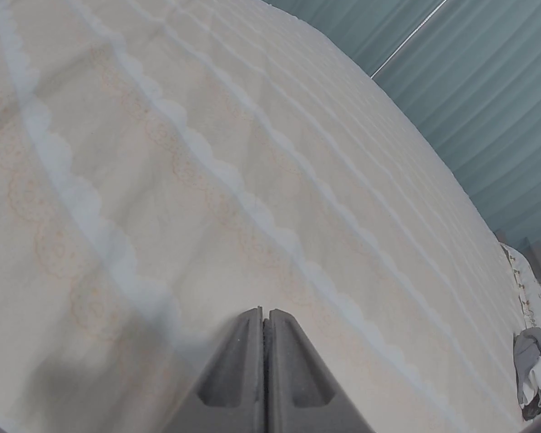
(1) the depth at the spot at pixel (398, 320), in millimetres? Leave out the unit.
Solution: 170
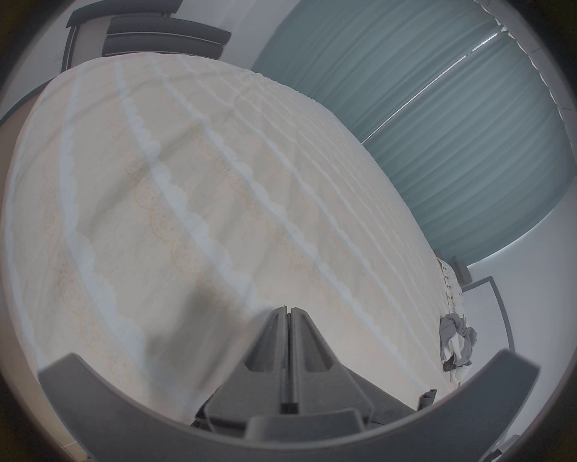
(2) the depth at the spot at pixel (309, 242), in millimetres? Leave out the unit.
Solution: 167
